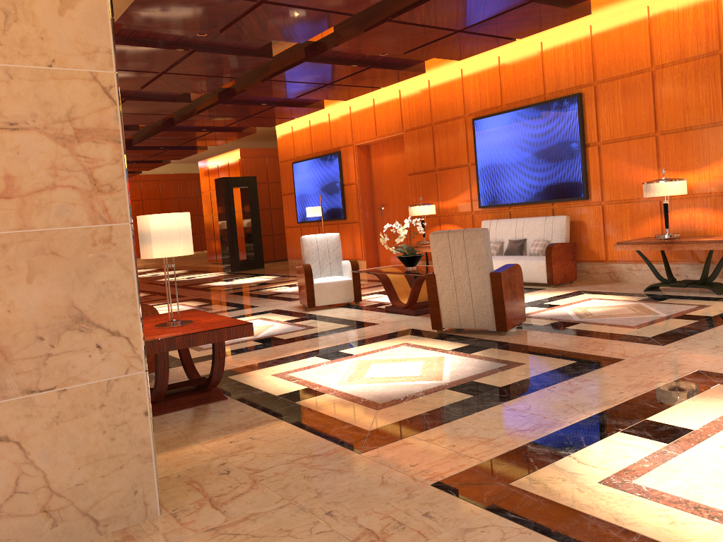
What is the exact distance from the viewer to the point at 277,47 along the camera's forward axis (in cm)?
1072

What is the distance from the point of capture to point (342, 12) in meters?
6.58

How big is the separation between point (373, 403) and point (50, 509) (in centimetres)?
195

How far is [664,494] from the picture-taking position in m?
2.37

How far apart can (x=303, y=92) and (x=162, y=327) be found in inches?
277

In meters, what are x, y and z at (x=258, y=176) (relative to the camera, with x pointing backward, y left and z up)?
(-19.04, 3.13, 2.11)

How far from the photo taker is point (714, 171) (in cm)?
722

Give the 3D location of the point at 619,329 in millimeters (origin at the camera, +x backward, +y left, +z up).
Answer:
(-5376, -2217, -716)

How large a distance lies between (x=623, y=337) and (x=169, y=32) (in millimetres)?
5616

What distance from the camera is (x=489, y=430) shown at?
3.21 meters

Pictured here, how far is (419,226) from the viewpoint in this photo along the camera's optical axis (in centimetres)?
766

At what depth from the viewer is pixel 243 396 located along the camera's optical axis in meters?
4.24

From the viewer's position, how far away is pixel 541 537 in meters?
2.14

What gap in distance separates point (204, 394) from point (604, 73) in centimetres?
668

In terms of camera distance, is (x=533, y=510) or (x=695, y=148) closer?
(x=533, y=510)

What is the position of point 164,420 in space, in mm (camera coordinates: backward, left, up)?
(-3845, 1213, -1072)

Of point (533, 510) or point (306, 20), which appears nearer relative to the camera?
point (533, 510)

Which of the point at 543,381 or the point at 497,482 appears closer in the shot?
the point at 497,482

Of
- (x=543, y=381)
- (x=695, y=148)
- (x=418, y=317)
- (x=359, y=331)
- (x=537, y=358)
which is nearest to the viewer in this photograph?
(x=543, y=381)

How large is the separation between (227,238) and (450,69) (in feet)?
26.8

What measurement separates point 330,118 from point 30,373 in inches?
459

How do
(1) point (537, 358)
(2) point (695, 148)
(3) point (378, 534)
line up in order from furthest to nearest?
(2) point (695, 148)
(1) point (537, 358)
(3) point (378, 534)

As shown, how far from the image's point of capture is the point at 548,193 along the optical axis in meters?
9.03
